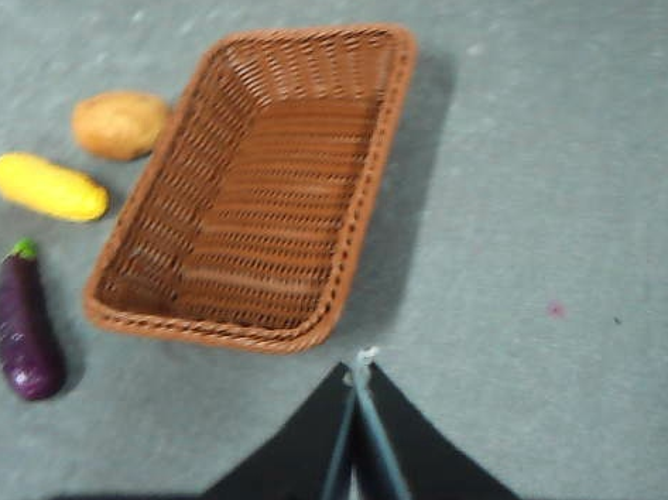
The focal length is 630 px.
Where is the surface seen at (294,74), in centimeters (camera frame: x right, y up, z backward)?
(-3.4, 15.2, -55.4)

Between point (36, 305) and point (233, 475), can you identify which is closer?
point (233, 475)

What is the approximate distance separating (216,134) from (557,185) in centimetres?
27.8

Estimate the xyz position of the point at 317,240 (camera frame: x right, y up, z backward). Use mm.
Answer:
(-13, 7, -480)

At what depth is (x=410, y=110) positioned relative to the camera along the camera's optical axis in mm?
539

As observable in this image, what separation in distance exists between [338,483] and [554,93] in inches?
18.64

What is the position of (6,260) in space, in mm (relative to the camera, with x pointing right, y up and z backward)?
(-274, -9, -550)

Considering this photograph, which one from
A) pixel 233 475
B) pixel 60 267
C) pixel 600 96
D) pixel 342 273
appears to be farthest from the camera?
pixel 60 267

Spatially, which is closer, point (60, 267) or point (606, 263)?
point (606, 263)

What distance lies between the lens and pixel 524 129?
1.617ft

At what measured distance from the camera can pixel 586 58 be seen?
514 mm

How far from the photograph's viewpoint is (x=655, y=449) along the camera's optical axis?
34.9cm

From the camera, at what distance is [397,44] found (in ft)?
1.606

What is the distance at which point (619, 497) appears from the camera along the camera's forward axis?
1.123 feet

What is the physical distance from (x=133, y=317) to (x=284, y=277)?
10.8 centimetres

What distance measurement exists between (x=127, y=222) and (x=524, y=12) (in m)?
0.385

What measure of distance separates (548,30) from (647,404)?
0.333 m

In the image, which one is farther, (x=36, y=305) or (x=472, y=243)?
(x=36, y=305)

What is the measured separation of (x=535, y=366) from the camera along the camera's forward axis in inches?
15.44

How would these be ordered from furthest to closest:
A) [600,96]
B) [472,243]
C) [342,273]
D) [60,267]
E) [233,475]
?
[60,267], [600,96], [472,243], [342,273], [233,475]

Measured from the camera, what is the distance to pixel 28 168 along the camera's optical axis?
575mm

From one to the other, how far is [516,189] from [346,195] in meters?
0.127

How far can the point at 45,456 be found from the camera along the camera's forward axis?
46.0 centimetres
